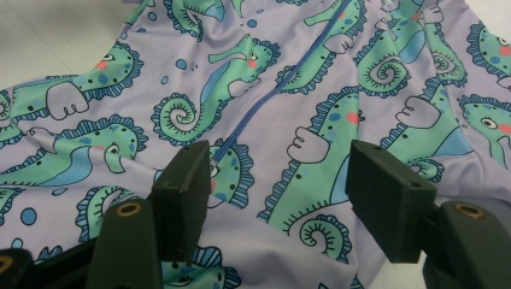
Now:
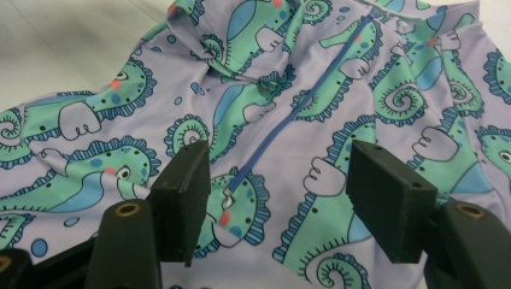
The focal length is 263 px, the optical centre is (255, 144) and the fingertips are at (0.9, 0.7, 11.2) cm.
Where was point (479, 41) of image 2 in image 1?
[462, 14]
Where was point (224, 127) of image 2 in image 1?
[210, 103]
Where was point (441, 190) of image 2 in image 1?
[423, 155]
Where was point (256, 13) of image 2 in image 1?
out of view
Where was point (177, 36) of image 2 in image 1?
[159, 13]
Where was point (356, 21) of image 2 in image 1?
out of view
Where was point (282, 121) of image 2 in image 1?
[266, 94]
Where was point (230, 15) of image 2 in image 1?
out of view
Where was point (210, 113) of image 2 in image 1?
[196, 92]
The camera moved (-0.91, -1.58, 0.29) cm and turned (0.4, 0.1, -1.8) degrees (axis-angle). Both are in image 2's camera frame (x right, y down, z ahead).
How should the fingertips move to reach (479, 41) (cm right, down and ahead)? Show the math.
Same point in image 1: (462, 14)
Lens distortion: small
Without the rotation = (462, 14) rotated by (-0.4, -0.1, 1.8) degrees = (465, 23)
Disparity in y = 23 - 41 = -18 px
Pixels from centre = 23 - 144 = -121 px
Depth = (focal length * move down - pixels from centre * move ahead) / disparity = (263 * (-1.58) - (-121) * 0.29) / (-18) = (-415.54 - (-35.09)) / (-18) = -380.45 / (-18) = 21.1 cm
Right of the camera: about 18.1 cm
Down from the camera: about -8.4 cm
From the fingertips = (right, down, depth) - fingertips = (18.1, -8.4, 21.1) - (0.9, 0.7, 11.2) = (17.2, -9.1, 9.9) cm
Between the fingers? no
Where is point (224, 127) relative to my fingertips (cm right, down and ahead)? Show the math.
Same point in image 1: (210, 103)
Lens distortion: small
Without the rotation = (210, 103) rotated by (-0.4, -0.1, 1.8) degrees = (211, 103)
Disparity in y = 103 - 127 = -24 px
Pixels from centre = 103 - 144 = -41 px
Depth = (focal length * move down - pixels from centre * move ahead) / disparity = (263 * (-1.58) - (-41) * 0.29) / (-24) = (-415.54 - (-11.89)) / (-24) = -403.65 / (-24) = 16.8 cm
Right of the camera = (x - centre x) * depth / focal length = (224 - 255) * 16.8 / 263 = -2.0 cm
Down from the camera = (y - centre y) * depth / focal length = (127 - 144) * 16.8 / 263 = -1.1 cm
From the fingertips = (right, down, depth) - fingertips = (-2.0, -1.1, 16.8) - (0.9, 0.7, 11.2) = (-2.9, -1.8, 5.6) cm
Between the fingers? no
